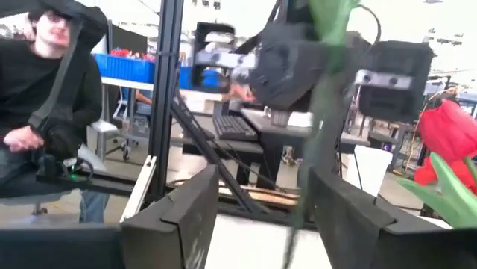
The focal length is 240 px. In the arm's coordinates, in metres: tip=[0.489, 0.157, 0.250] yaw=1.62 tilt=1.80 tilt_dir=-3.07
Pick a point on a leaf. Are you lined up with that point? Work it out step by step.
Leaf: at (456, 193)
Going straight down, the gripper lands: below the picture
Gap right in the picture ≈ 0.147 m
Gap up in the picture ≈ 0.059 m
Picture right, in the arm's axes = (cos(yaw), sin(yaw)) = (cos(1.62), sin(1.62)) = (-0.049, 0.999)
Picture up, in the arm's axes = (-sin(yaw), cos(yaw)) = (-0.999, -0.049)
Move = gap right * picture right + gap up * picture up = 0.147 * (-0.049, 0.999) + 0.059 * (-0.999, -0.049) = (-0.066, 0.144) m
Goal = tip + move = (0.489, 0.157) + (-0.066, 0.144) = (0.423, 0.301) m
Distance to move = sqrt((-0.066)^2 + 0.144^2) = 0.158 m
Lined up (within 0.02 m)? 0.158 >= 0.02, so no
